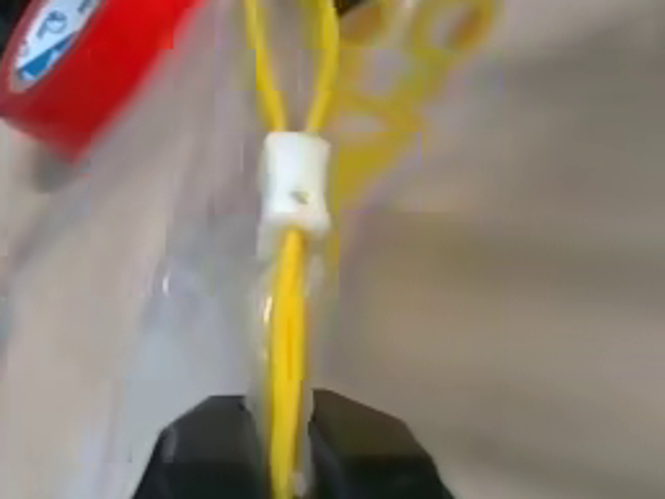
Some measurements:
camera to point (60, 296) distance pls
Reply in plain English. Depth: 0.40 meters.
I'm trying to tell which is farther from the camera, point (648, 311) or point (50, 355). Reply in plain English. point (50, 355)
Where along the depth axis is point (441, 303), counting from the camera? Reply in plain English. Looks like 0.24 meters.
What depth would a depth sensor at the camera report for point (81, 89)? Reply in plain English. 0.41 meters or so.
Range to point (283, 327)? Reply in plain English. It's 0.09 meters away.
